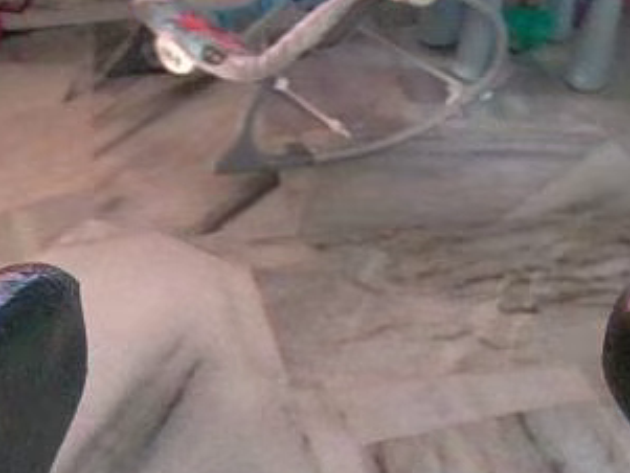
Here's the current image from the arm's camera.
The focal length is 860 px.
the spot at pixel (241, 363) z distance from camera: 43 inches.
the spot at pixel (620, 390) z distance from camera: 4 inches.
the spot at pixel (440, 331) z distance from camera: 45 inches.
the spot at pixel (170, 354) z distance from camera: 44 inches.
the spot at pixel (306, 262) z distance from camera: 50 inches.
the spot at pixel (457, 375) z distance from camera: 43 inches.
